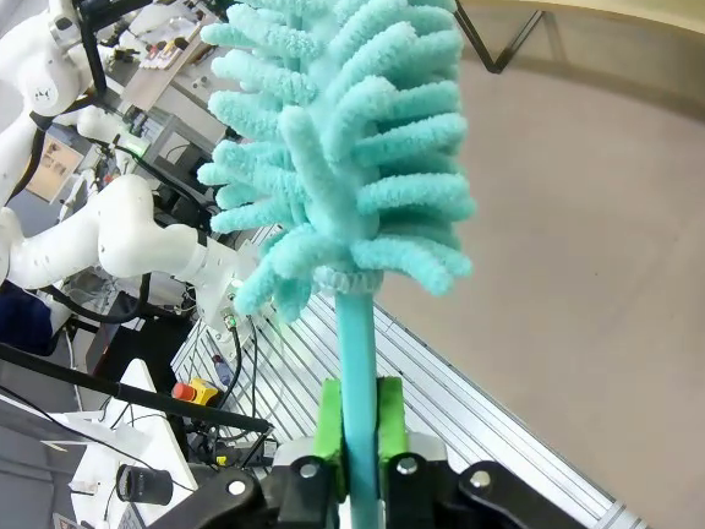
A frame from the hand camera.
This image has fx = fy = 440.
How far does the teal fluffy duster @ (342,118) lie from the point of view of this shot (millimetres)? No need to be exact. Answer: 91mm
Along the viewing direction, how far away is the point at (264,10) (millimetres)? No need to be exact. Answer: 100mm
How far do you reckon the teal fluffy duster @ (342,118) is from the point at (264,10) (millimetres)? No need to be exact. Answer: 41mm
How do the point at (216,295) and the point at (309,1) compare, which is closer to the camera? Answer: the point at (309,1)
Does the point at (102,130) lie farther from the camera than the point at (187,350)? Answer: yes
Compare the depth of the point at (104,12) and the point at (113,281). Which is farther? Answer: the point at (113,281)
How far off is the point at (187,350) from the point at (309,1) (millimetres)? No need to be exact. Answer: 1139mm
Can you estimate how far the point at (216,295) is from the point at (102,130) (millimetres)? No need to be exact. Answer: 1532mm
